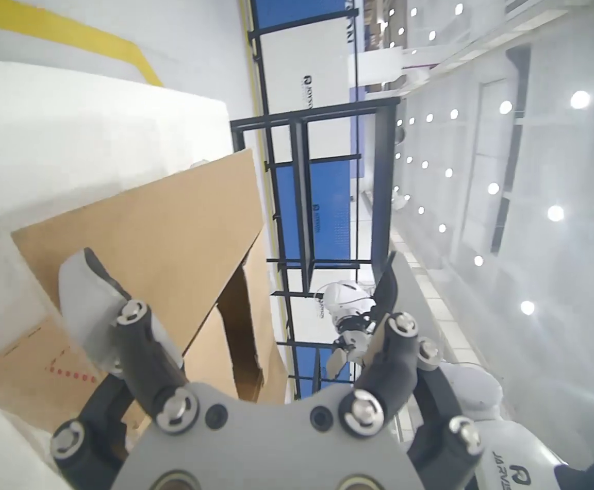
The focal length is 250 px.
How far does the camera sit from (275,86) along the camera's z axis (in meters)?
2.784

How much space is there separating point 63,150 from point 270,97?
10.137 ft

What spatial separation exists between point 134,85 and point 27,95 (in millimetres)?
164

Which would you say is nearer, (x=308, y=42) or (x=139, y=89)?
(x=139, y=89)

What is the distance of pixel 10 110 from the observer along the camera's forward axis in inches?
6.62

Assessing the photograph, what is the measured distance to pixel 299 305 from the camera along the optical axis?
366.0 centimetres

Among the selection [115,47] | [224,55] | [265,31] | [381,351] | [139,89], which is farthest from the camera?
[265,31]

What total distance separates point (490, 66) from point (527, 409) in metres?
5.831

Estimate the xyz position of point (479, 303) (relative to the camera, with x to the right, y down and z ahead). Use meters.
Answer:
(3.496, 1.117, 4.979)

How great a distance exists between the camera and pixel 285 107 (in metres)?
2.864

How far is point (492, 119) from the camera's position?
4.594 metres

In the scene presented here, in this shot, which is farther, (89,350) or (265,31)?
(265,31)

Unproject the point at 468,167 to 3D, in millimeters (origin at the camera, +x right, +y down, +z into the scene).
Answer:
(3418, -1543, 5146)

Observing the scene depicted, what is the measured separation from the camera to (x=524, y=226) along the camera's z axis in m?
4.166

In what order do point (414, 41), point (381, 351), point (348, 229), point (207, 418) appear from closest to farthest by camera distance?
point (207, 418), point (381, 351), point (348, 229), point (414, 41)

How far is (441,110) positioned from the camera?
564.6 centimetres

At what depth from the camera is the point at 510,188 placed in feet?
14.312

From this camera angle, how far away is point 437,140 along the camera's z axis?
5868mm

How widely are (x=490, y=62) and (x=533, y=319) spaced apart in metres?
4.462

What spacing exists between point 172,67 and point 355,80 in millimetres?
2087

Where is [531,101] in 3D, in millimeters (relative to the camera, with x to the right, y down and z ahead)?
(3643, -2210, 3842)

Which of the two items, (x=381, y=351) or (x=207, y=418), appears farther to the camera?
(x=381, y=351)

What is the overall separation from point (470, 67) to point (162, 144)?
662.2 centimetres
